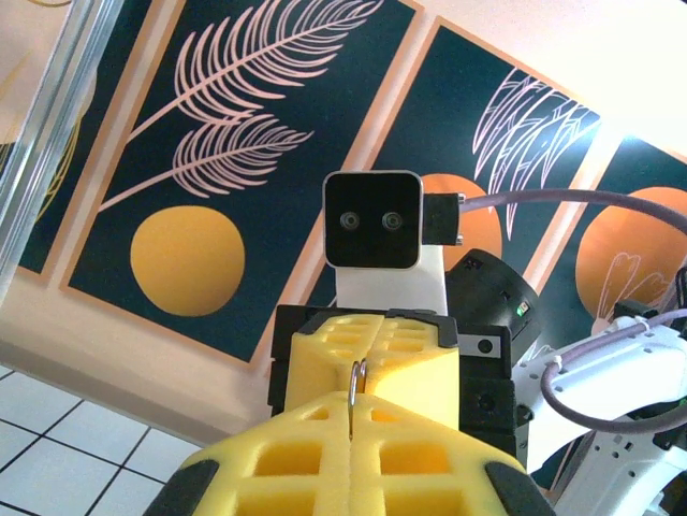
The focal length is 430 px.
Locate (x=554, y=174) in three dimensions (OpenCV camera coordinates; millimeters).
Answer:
(347, -139, 687)

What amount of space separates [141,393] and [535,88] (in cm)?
79.8

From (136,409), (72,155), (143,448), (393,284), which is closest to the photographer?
(393,284)

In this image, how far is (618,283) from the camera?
0.724 m

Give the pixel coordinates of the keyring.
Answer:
(355, 374)

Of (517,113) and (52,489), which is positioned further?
(517,113)

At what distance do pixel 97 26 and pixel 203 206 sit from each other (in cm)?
28.7

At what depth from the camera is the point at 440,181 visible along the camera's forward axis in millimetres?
675

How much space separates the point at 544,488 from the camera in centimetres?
76.8

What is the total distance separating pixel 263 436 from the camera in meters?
0.071

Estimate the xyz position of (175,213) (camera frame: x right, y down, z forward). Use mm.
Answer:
(-257, -73, 655)

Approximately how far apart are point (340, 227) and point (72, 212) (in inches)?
24.38

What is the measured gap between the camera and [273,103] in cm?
64.2

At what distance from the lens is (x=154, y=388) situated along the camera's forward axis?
2.257 feet

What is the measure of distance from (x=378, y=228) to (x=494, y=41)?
610 mm

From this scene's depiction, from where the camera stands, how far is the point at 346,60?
639 millimetres

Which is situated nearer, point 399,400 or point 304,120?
point 399,400

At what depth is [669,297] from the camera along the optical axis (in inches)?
28.48
